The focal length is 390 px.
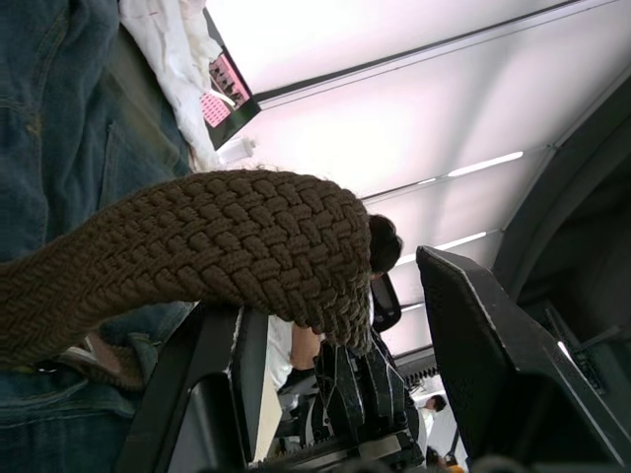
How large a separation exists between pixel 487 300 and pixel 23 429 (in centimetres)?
19.7

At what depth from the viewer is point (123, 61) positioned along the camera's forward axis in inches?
15.34

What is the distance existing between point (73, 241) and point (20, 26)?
0.218 metres

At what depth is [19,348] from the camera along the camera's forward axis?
0.401ft

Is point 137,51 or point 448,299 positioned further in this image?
point 137,51

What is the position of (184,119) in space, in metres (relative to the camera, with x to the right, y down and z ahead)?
(-0.174, -0.155, 0.515)

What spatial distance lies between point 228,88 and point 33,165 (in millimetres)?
872

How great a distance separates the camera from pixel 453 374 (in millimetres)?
78

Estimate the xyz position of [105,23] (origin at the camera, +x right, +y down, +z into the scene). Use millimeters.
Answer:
(-173, -175, 316)

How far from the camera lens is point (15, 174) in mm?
200

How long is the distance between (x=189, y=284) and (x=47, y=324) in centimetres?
6.5

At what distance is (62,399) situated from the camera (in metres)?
0.187

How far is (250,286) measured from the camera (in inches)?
2.86

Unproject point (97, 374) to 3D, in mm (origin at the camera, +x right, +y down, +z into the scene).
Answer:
(-119, 76, 209)

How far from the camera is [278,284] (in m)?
0.074

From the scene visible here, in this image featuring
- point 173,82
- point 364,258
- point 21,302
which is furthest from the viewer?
point 173,82

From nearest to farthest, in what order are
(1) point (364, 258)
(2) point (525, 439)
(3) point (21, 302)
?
1. (2) point (525, 439)
2. (1) point (364, 258)
3. (3) point (21, 302)

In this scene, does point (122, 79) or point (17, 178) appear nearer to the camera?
point (17, 178)

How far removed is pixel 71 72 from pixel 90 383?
0.207 meters

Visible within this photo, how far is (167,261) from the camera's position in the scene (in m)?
0.079

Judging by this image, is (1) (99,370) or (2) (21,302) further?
(1) (99,370)

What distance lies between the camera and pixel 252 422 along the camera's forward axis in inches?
2.92
